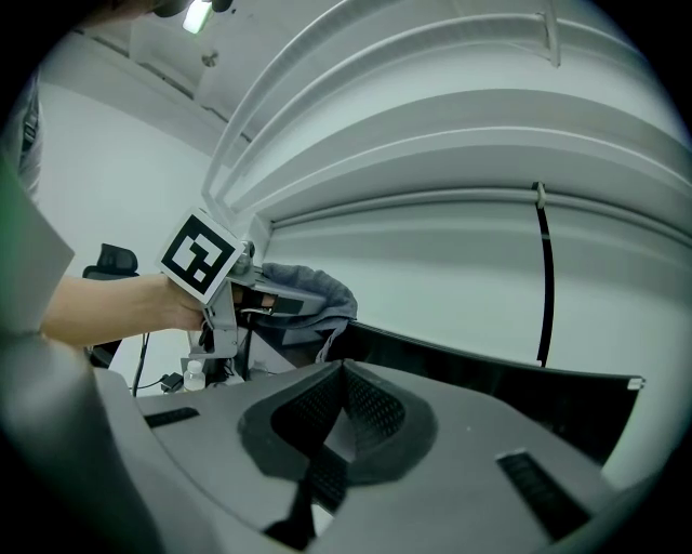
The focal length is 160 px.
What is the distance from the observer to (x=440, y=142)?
42.0 cm

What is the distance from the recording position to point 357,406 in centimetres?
9.0

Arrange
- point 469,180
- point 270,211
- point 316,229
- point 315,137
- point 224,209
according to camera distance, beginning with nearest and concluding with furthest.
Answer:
point 469,180 → point 315,137 → point 316,229 → point 270,211 → point 224,209

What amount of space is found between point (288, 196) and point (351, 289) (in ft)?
2.380

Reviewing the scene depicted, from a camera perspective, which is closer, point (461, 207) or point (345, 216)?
point (461, 207)

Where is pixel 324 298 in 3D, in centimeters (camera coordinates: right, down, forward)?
(-2.9, 2.6, 21.6)

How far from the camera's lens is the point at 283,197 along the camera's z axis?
38.53 inches

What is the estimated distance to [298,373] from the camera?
0.093 m

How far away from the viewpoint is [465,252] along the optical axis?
49.6 centimetres

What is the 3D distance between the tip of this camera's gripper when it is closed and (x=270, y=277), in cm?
12.8

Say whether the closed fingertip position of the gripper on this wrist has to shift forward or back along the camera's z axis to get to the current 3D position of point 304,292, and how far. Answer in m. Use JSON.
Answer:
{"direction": "forward", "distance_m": 0.089}

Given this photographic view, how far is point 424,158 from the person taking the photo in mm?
474

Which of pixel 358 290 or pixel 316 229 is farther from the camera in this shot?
pixel 316 229

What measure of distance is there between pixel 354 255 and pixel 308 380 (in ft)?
2.348

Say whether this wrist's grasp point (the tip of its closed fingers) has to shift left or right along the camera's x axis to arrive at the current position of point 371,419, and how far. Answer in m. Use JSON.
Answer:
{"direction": "right", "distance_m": 0.022}

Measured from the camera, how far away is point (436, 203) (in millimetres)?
599

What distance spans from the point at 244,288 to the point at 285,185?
1.219 m

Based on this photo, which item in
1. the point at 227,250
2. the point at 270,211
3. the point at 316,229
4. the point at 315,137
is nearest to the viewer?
the point at 227,250

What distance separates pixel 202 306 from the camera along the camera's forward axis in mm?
119

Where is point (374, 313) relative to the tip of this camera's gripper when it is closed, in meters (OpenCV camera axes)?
(0.119, 0.085, 0.533)

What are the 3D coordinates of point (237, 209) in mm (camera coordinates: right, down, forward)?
(-1292, -822, 1644)

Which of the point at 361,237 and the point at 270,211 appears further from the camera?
the point at 270,211

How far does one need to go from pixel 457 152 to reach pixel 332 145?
1.979ft

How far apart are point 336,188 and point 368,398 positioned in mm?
880

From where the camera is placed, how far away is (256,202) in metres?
1.372

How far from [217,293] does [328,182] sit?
797mm

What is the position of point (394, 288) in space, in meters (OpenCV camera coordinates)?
(0.185, 0.037, 0.620)
